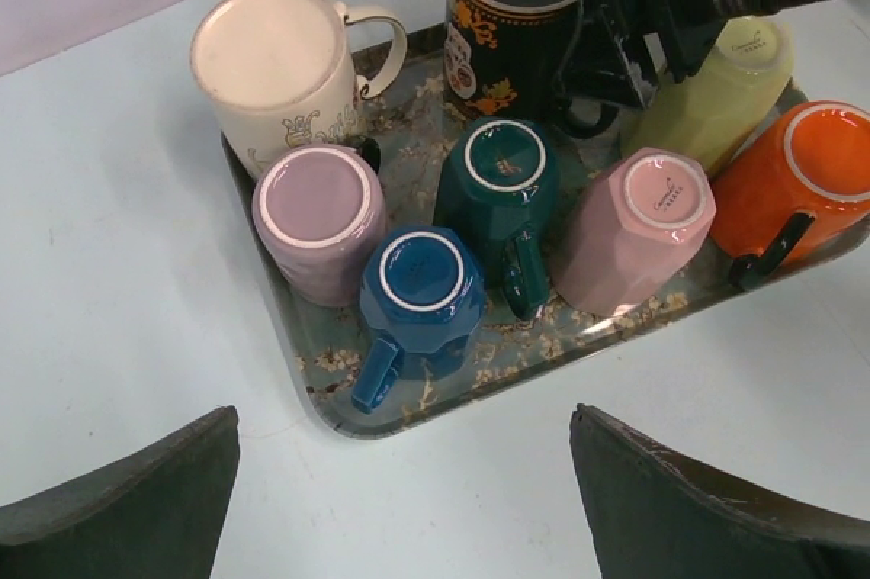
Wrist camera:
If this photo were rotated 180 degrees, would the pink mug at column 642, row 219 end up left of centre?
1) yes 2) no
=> 1
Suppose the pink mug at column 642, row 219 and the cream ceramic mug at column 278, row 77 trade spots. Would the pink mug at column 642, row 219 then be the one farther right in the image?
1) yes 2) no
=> 2
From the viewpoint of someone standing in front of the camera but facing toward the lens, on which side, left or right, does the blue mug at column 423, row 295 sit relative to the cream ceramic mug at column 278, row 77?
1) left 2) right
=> 1
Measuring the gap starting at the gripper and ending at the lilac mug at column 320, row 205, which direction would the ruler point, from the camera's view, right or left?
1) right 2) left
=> 2
